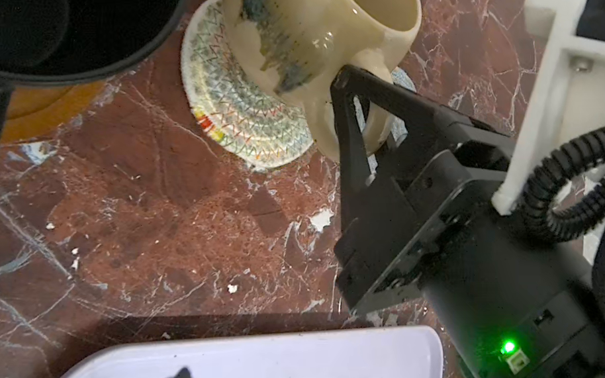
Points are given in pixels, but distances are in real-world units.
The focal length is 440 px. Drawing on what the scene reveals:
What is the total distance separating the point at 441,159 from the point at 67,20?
17.9 centimetres

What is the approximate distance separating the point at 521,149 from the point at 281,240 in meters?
0.201

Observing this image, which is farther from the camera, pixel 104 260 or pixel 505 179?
pixel 104 260

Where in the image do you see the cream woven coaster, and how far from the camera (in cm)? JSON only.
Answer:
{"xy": [230, 110], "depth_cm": 28.2}

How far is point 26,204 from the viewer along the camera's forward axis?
232 mm

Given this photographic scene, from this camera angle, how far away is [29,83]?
13.3 cm

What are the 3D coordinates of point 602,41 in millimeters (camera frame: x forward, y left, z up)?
(122, -94, 43)

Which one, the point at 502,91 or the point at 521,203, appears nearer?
the point at 521,203

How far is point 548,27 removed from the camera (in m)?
0.137

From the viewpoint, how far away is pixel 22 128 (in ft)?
0.722

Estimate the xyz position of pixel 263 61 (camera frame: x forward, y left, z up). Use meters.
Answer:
(0.230, 0.018, 0.061)

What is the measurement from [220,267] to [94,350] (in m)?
0.071

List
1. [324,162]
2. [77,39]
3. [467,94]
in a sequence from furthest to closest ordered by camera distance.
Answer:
[467,94], [324,162], [77,39]

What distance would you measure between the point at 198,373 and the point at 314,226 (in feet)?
0.362

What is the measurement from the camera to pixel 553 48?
0.132 metres

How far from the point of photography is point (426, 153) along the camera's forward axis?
0.518 feet

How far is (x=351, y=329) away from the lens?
0.334 metres

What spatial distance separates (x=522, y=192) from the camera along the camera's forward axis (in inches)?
5.39
